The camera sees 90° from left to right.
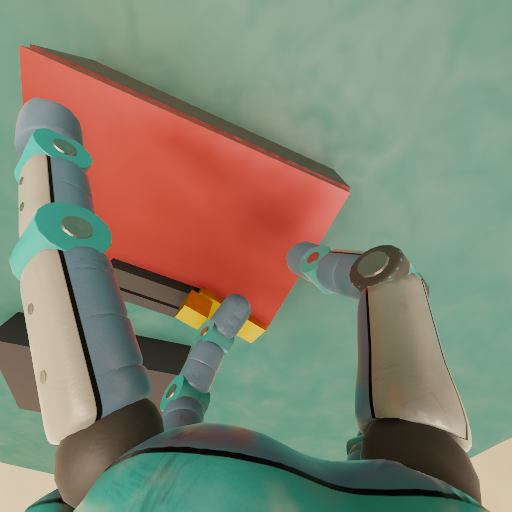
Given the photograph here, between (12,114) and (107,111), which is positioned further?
(12,114)

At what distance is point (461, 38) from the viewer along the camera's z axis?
135 mm

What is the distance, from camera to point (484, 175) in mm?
168

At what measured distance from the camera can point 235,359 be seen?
279mm

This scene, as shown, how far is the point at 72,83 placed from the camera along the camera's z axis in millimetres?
111

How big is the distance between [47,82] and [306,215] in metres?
0.131

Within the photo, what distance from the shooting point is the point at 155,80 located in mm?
153

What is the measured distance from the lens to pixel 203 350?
115 millimetres

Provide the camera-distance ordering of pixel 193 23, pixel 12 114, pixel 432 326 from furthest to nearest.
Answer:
pixel 12 114
pixel 193 23
pixel 432 326

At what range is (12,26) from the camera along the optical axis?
0.144 meters

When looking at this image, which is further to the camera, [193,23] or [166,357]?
[166,357]

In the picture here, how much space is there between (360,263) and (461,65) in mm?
152

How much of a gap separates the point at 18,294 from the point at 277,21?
1.032ft

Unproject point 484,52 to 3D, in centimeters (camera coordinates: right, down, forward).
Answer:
(12.3, -10.9, 13.7)

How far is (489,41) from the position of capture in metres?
0.135

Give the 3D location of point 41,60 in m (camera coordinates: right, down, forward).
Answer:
(-0.090, -0.082, 0.107)

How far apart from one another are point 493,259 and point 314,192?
0.174m

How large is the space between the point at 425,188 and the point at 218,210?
0.469 feet

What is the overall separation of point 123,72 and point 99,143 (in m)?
0.063

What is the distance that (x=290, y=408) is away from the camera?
0.320 m

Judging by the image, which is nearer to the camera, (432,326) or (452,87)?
(432,326)

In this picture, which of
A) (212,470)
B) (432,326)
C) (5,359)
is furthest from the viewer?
(5,359)

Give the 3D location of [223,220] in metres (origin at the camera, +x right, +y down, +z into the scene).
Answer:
(-0.018, -0.019, 0.139)
